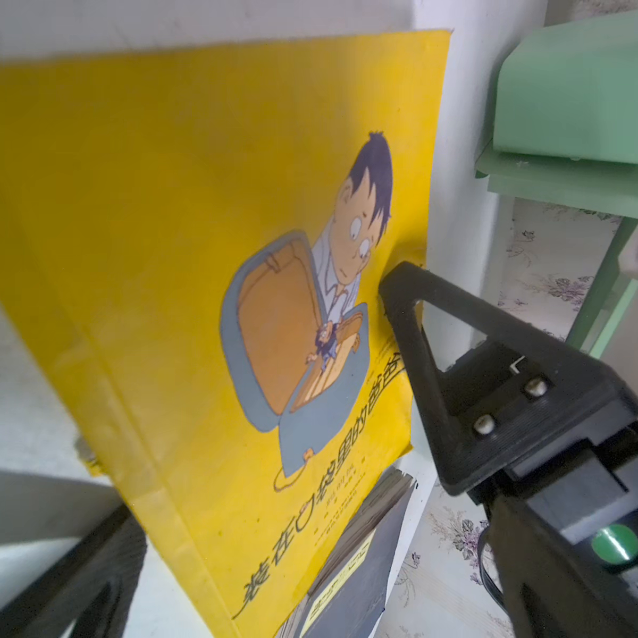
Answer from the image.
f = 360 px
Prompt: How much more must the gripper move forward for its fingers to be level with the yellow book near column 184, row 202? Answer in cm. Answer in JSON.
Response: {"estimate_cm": 1.2}

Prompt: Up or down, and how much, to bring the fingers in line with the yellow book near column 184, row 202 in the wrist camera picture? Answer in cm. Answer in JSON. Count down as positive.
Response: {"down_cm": -7.4}

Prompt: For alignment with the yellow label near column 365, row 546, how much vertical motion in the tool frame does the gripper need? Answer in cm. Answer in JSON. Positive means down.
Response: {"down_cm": 18.9}

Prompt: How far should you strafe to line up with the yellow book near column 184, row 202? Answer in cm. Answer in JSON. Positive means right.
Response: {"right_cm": -2.8}

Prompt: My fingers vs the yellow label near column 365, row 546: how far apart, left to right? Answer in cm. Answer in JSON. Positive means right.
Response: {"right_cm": 3.4}

